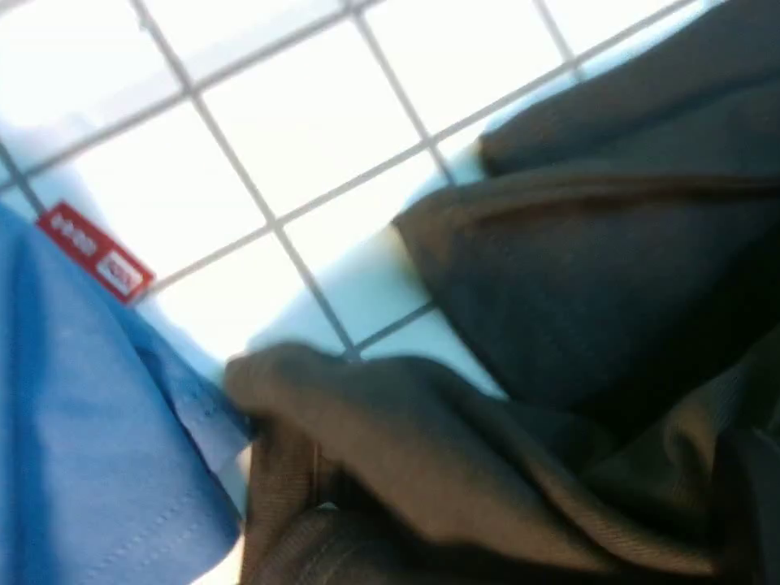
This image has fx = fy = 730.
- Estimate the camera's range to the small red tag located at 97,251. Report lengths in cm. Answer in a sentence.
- The small red tag located at 97,251 is at a depth of 18 cm.
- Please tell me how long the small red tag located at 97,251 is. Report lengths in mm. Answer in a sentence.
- The estimated length of the small red tag located at 97,251 is 30 mm.
